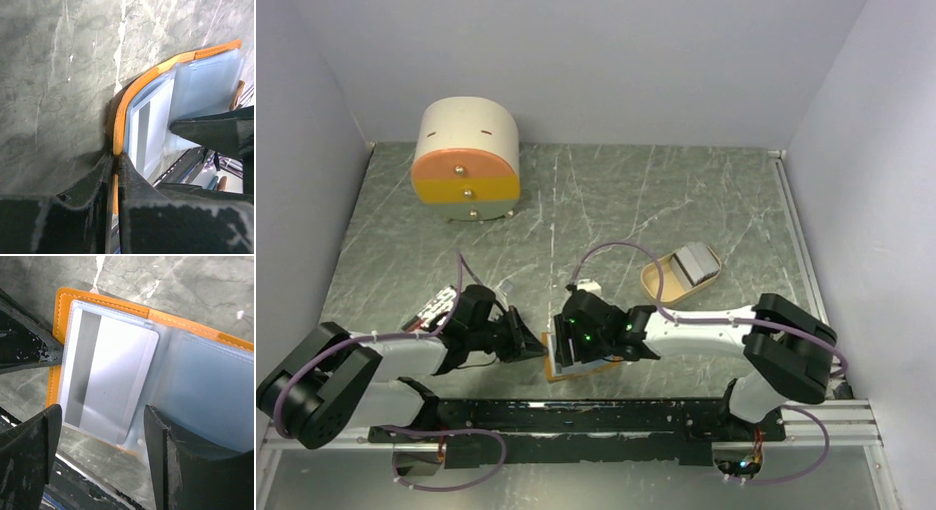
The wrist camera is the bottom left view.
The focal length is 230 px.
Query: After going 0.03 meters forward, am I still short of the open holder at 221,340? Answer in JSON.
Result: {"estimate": false}
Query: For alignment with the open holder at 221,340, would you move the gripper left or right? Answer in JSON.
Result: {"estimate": "right"}
